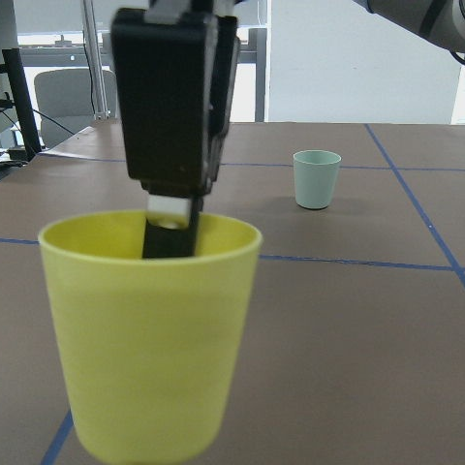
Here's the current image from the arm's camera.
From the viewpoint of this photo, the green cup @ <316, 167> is 0.719 meters away.
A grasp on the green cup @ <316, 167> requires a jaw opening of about 0.065 meters.
